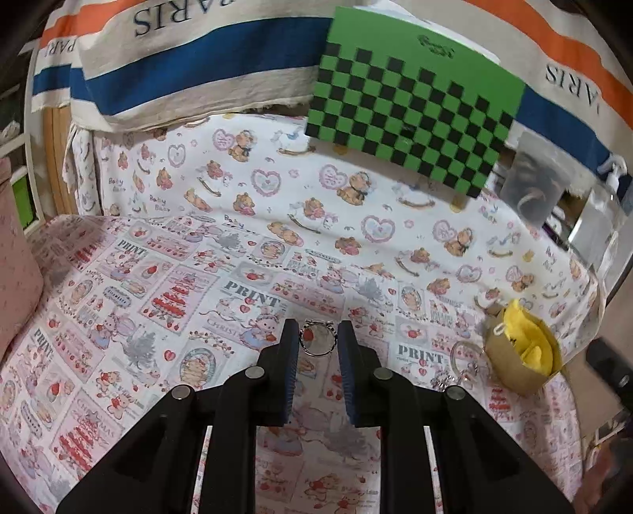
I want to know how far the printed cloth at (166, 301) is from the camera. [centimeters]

19 cm

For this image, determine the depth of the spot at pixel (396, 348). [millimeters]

216 mm

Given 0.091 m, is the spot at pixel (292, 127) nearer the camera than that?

nope

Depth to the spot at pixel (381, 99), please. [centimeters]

16 cm

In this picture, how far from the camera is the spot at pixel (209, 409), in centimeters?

6 cm

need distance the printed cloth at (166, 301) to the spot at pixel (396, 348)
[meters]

0.22 m

